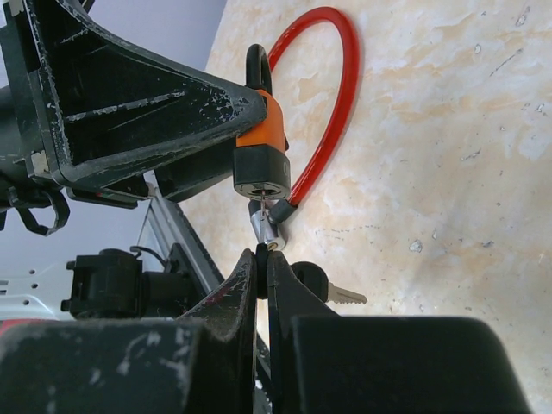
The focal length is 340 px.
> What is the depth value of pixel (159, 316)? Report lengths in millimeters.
446 mm
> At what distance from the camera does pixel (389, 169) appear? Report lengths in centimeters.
24.9 cm
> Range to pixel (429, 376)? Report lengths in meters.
0.031 m
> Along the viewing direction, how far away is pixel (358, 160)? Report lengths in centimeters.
27.5 cm
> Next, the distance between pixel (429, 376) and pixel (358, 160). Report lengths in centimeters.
25.6 cm
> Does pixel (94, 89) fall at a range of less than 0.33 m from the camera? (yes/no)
yes
